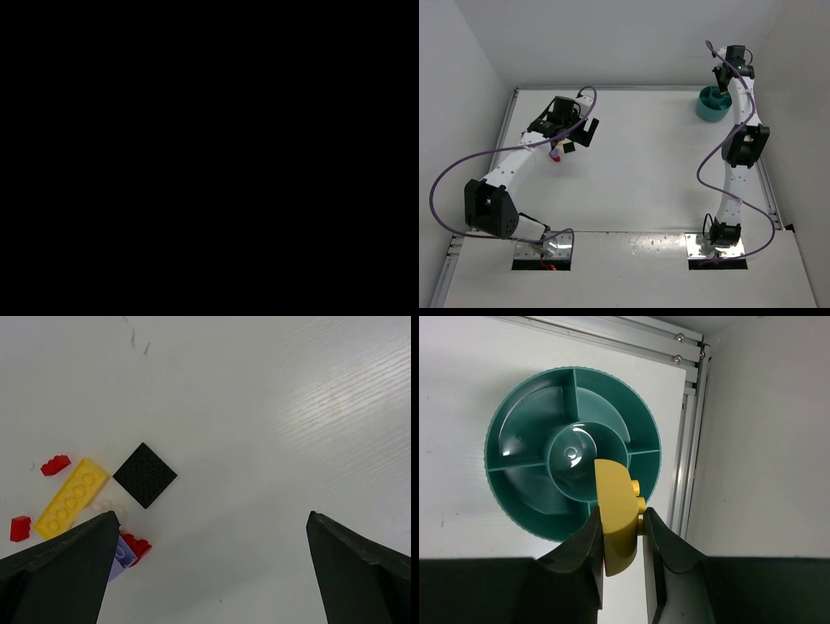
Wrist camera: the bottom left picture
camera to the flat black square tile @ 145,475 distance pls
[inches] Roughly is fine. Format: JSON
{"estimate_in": 13}
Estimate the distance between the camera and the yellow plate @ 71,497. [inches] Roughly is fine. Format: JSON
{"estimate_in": 13}
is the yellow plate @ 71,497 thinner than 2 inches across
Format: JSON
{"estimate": true}
